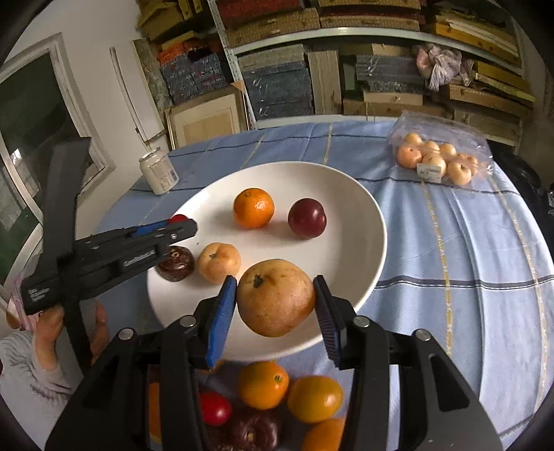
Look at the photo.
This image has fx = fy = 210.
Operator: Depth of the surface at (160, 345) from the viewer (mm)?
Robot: 63 mm
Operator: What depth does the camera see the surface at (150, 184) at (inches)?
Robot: 15.1 in
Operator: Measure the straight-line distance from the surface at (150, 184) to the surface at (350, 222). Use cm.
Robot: 38.6 cm
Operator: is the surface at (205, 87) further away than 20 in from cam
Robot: yes
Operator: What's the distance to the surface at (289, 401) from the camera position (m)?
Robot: 0.104 m
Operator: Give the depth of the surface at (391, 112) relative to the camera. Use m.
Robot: 0.889 m
